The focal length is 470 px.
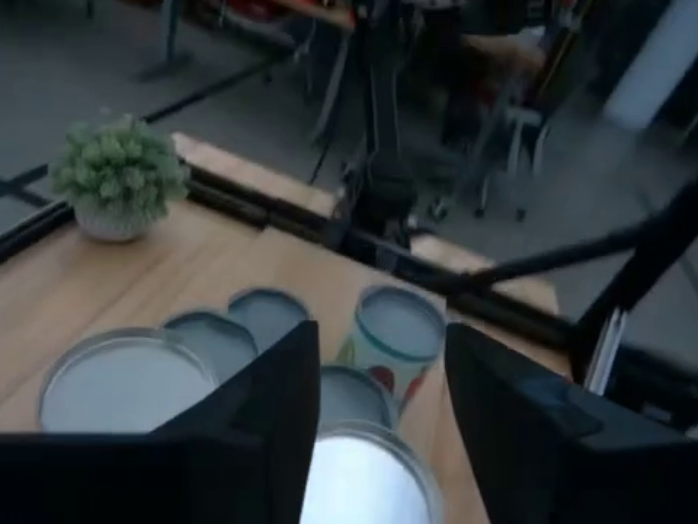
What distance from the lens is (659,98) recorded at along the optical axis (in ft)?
12.666

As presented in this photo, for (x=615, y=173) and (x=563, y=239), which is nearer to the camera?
(x=563, y=239)

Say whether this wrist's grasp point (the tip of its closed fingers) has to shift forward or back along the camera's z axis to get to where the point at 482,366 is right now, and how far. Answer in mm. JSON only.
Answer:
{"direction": "back", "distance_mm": 24}

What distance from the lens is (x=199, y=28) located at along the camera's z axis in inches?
164.25

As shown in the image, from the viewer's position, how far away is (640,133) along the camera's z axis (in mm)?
4825

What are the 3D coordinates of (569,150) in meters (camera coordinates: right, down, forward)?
(1.816, -0.917, 3.878)

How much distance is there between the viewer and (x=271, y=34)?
13.135 feet

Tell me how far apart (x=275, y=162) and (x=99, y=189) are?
212.1 cm

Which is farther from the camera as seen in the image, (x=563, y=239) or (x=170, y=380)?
(x=563, y=239)

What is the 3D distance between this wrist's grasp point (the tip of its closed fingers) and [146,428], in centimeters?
12.7

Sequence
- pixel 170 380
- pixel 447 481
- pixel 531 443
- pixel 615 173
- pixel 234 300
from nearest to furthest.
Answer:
pixel 531 443 < pixel 170 380 < pixel 234 300 < pixel 447 481 < pixel 615 173

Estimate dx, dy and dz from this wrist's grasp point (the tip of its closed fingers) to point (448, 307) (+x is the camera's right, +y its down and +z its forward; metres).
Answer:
(0.142, 0.050, 0.610)

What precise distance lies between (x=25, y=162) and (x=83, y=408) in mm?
2347

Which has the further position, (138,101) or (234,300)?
(138,101)

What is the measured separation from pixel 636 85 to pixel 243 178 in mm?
4180

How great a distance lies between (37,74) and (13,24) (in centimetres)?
81.0

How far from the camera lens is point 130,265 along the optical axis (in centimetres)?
58.2

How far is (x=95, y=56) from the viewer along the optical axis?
122.54 inches

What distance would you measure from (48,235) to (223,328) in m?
0.420

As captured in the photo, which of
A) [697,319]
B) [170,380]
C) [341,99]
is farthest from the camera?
[341,99]

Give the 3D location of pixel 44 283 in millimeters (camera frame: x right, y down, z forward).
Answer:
(-342, 24, 523)

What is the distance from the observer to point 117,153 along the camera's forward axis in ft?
1.762

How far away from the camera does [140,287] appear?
559 millimetres

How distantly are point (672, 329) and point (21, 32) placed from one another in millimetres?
4227

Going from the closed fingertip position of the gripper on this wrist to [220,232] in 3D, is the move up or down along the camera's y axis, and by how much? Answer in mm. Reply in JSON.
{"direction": "up", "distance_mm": 64}

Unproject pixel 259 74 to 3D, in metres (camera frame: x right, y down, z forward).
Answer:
(-0.681, -1.420, 3.581)

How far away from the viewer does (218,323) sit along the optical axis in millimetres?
292
